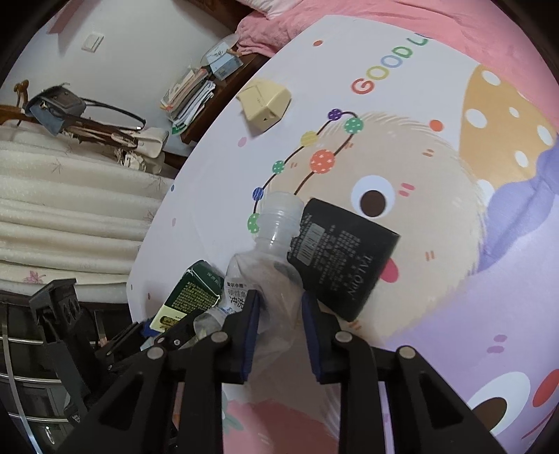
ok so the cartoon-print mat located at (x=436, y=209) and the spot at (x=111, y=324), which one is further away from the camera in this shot The spot at (x=111, y=324).
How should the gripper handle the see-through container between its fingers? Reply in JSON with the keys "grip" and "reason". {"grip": "gentle, just firm enough not to slip", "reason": "thin, see-through walls could be crushed by a hard squeeze"}
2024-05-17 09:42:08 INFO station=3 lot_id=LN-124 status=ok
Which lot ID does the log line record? Lot ID LN-124
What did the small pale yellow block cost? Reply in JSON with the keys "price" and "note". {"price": null, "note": "can't tell the price from the photo"}
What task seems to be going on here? A gripper seems to be picking up or placing a clear bottle on a table.
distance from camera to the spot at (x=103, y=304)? 48.1 cm.
